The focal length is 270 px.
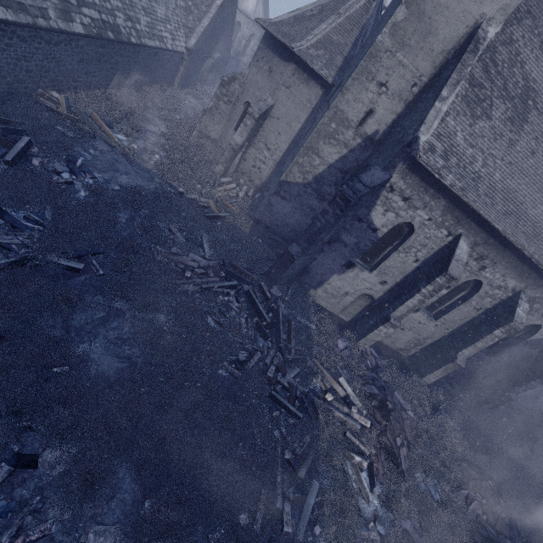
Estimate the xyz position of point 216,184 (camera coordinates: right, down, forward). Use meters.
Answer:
(-2.99, -4.75, 14.84)

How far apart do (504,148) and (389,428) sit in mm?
10596

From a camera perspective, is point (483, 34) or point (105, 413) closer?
point (105, 413)

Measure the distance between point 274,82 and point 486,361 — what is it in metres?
18.4

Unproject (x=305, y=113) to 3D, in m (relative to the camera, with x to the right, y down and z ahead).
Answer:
(1.77, -8.34, 14.30)

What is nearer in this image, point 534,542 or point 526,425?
point 534,542

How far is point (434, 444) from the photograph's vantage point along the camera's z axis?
10.7 meters

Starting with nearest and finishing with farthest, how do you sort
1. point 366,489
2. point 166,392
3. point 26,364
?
point 26,364, point 166,392, point 366,489

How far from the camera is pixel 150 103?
1695 cm

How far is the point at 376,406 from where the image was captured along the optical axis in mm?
9906

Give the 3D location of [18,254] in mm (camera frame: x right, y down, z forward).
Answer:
(-6125, -400, 6566)

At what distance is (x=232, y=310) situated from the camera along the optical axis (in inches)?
373

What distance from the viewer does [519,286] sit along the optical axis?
1155 cm

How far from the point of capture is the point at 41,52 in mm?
10141

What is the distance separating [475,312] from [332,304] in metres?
6.56

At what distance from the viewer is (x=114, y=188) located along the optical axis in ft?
33.7

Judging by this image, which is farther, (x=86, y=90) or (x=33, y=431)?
(x=86, y=90)

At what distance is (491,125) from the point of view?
30.8ft

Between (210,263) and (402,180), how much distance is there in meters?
7.45

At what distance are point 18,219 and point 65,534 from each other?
23.9ft

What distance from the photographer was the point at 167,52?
1862 cm

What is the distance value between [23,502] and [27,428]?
3.62 feet

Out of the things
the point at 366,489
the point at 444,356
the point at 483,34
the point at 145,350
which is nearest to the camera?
the point at 145,350
